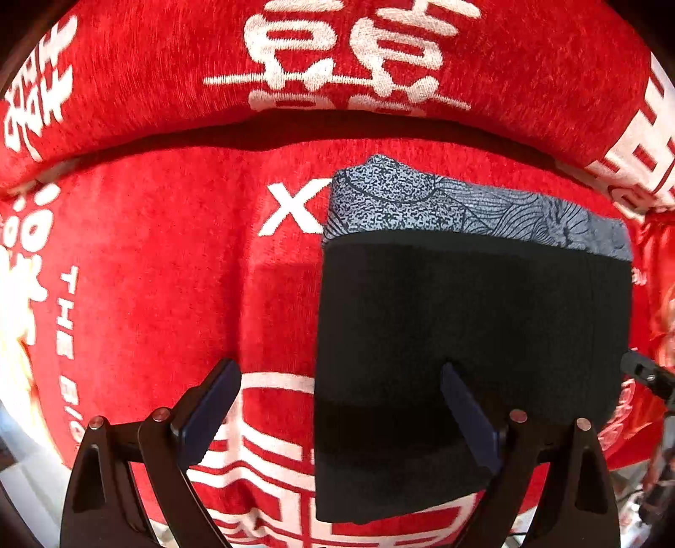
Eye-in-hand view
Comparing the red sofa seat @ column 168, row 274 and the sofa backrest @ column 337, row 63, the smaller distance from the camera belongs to the sofa backrest.
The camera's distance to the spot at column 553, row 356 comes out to 11 cm.
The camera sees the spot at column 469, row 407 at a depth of 8 cm.
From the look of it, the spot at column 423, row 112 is 17 cm from the camera.
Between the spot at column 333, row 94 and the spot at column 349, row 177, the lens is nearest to the spot at column 349, row 177.
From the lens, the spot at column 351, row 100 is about 15 cm away.
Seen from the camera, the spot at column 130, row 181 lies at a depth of 19 cm.
